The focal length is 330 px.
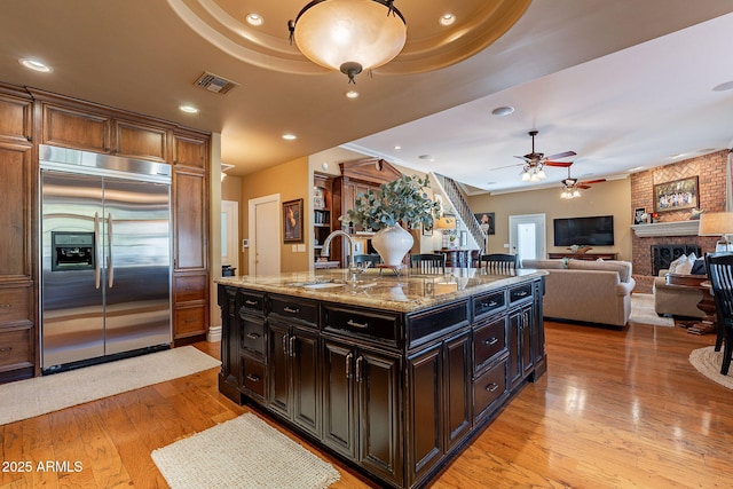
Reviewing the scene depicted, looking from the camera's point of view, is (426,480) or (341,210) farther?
(341,210)

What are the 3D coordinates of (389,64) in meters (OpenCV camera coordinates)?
(0.20, -1.52, 2.78)

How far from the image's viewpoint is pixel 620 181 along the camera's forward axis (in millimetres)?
9016

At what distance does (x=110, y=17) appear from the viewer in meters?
2.10

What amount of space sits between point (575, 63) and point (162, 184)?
4.27 metres

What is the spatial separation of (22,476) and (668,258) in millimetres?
10812

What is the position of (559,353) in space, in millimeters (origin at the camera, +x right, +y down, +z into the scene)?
(2029, 1144, 3453)

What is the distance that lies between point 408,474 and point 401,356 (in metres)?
0.51

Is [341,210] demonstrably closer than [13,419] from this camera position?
No

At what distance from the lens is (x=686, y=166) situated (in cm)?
739

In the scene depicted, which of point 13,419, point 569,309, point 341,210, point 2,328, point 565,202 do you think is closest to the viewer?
point 13,419

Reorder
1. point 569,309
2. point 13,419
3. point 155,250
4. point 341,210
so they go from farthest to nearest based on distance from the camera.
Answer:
point 341,210, point 569,309, point 155,250, point 13,419

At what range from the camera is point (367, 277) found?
8.16 ft

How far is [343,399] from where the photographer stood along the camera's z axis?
1638 mm

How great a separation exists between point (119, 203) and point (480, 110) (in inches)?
180

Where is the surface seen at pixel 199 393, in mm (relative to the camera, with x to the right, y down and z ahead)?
(-1342, 1199, 2645)

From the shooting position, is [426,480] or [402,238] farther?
[402,238]

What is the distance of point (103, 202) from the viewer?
3328 mm

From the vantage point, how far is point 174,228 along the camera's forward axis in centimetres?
388

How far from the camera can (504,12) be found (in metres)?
2.20

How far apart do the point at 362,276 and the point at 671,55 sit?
3782 millimetres

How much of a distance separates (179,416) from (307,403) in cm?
111

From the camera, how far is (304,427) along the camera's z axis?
1.88 meters
